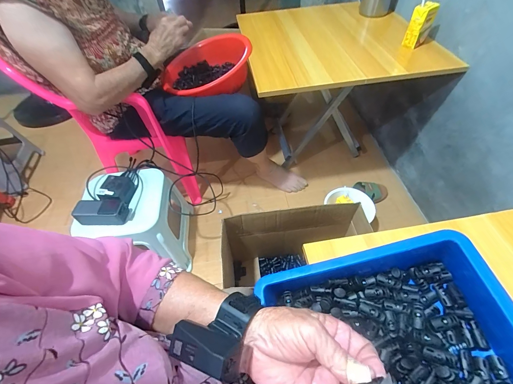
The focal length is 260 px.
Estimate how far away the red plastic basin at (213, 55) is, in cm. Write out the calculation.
Endpoints: (162, 75), (248, 66)
Real size ≈ 30.8 cm
Apparent size = sqrt((248 - 162)^2 + (75 - 66)^2) = 86 px
Distance from the camera = focal length * real size / apparent size = 260 * 30.8 / 86 = 93.1 cm
